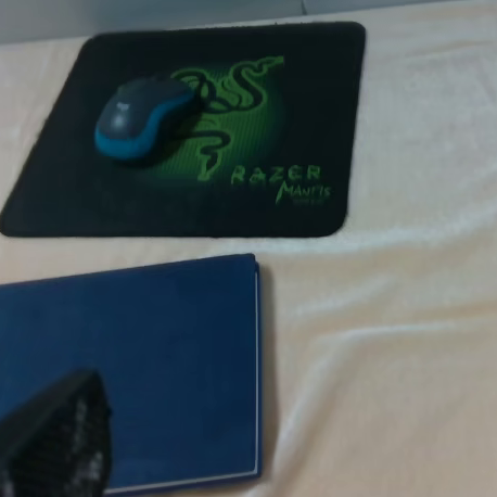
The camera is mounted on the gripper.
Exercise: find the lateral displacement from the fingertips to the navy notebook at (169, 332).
That's 0.111 metres to the left.

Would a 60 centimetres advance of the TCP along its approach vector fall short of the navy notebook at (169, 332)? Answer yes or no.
No

